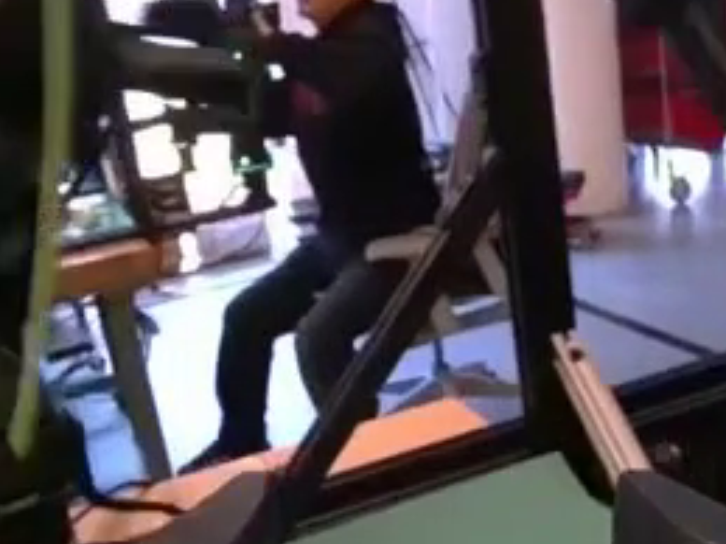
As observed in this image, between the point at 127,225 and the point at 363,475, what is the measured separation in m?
1.446

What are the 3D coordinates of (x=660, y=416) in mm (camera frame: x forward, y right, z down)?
(667, 220, 108)

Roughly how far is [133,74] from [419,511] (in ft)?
1.262

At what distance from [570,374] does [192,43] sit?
364mm

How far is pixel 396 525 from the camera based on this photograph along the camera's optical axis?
0.584 m

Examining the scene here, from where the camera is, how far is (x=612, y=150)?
4.642 metres

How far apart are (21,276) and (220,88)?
117mm

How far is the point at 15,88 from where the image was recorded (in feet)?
0.935

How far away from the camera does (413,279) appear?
587mm

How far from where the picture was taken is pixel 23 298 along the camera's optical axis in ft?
1.271

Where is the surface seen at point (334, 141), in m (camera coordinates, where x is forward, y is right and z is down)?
(2.147, -0.066, -0.298)

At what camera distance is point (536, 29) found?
1.857 ft

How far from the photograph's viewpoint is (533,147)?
0.584 m

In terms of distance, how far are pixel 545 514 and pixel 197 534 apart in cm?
52.4

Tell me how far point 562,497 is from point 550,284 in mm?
142

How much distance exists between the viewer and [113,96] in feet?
0.986

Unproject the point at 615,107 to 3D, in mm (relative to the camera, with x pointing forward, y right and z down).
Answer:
(4571, 1243, -799)

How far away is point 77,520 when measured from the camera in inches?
24.15
